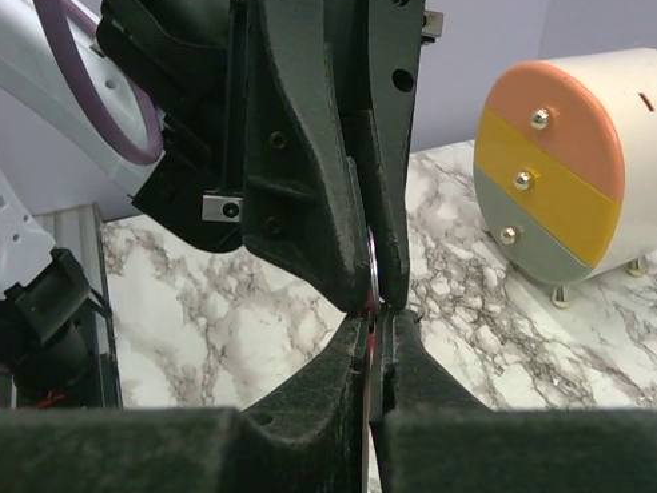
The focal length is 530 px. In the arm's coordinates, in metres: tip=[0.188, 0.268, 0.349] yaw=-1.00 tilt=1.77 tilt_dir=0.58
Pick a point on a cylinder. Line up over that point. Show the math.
Cylinder: at (605, 150)
Spot straight below the gripper: (377, 314)
Offset right in the image ≈ 0.204 m
Offset up in the image ≈ 0.318 m
Image right, in the arm's axes = (cos(yaw), sin(yaw)) = (cos(-1.00), sin(-1.00)) = (0.540, -0.841)
Image up, in the arm's axes = (-sin(yaw), cos(yaw)) = (0.841, 0.540)
Move = offset right × image right + offset up × image up = 0.204 × (0.540, -0.841) + 0.318 × (0.841, 0.540) = (0.378, 0.000) m
Target = tip + move = (0.188, 0.268) + (0.378, 0.000) = (0.566, 0.268) m
Length of the move = √(0.378² + 0.000²) = 0.378 m
Lined up before the move (within 0.02 m)? 0.378 ≥ 0.02, so no
